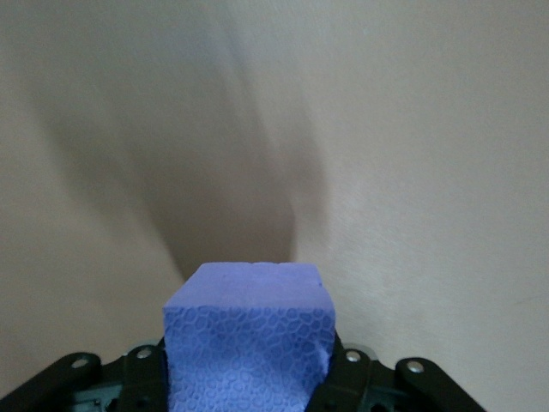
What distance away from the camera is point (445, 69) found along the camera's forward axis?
171 millimetres

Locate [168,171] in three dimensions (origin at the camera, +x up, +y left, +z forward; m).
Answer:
(0.022, 0.061, 0.187)

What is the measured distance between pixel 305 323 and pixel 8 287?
205mm

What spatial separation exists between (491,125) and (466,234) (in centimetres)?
6.2

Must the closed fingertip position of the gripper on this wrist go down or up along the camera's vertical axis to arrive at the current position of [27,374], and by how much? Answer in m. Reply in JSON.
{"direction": "down", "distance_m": 0.050}

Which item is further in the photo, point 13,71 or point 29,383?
point 13,71

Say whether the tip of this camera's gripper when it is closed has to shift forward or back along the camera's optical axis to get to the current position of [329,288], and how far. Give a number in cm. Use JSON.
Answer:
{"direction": "forward", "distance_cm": 4.0}

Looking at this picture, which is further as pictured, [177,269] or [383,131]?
[177,269]

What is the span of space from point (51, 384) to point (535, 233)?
0.791ft

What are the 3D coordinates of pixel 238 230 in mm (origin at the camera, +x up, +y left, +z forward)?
(-12, 22, 196)

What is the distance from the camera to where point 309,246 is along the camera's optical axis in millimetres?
198

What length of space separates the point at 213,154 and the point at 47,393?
126 mm

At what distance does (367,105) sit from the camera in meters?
0.176

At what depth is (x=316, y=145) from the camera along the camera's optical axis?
0.182 meters

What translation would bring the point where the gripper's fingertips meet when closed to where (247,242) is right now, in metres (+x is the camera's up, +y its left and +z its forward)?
(0.043, 0.007, 0.033)

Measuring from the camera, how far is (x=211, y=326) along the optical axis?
0.110 meters

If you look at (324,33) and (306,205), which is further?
(306,205)

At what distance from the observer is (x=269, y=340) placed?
110 millimetres

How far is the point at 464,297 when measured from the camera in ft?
0.671

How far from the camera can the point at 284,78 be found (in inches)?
6.83

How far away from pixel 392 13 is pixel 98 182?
182mm

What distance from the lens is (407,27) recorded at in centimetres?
16.6

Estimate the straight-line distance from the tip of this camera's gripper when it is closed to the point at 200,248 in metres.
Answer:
0.063

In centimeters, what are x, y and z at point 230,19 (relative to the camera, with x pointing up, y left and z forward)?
(9.6, 2.4, 16.6)

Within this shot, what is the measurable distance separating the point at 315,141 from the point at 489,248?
4.82 inches
